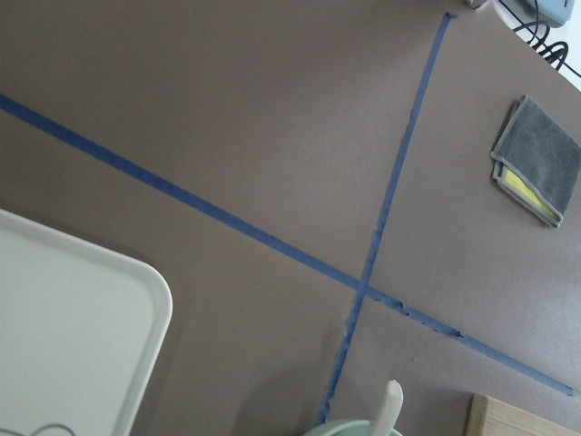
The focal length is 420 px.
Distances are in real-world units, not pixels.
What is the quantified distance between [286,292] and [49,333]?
0.592 ft

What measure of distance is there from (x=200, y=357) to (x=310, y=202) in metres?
0.164

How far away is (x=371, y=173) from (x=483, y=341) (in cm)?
22.1

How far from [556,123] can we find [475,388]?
0.352 m

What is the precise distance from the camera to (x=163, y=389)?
1.034 feet

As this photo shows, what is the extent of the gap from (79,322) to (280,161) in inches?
8.11

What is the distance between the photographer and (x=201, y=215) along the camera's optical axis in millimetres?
346

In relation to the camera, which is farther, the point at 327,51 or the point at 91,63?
the point at 327,51

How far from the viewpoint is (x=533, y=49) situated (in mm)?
569

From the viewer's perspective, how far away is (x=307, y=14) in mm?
418

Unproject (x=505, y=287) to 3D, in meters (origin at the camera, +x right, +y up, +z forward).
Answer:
(0.244, -0.076, 0.481)

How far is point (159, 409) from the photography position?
0.312m

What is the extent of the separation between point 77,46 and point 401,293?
35.5 centimetres

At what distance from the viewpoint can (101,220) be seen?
1.027 ft

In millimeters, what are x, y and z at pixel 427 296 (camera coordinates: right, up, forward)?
(139, -78, 432)

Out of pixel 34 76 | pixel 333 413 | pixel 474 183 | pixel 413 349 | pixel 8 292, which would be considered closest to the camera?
pixel 8 292

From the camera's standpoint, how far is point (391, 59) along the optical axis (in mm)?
457

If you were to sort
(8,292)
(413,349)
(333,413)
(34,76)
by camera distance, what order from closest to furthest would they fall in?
(8,292) < (34,76) < (333,413) < (413,349)

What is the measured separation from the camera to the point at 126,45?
0.338 metres

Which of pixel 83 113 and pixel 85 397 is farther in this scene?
pixel 83 113

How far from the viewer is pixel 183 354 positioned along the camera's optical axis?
0.325 metres

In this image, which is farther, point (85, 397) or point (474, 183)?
point (474, 183)

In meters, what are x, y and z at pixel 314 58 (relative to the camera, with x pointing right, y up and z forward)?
(0.023, 0.159, 0.415)
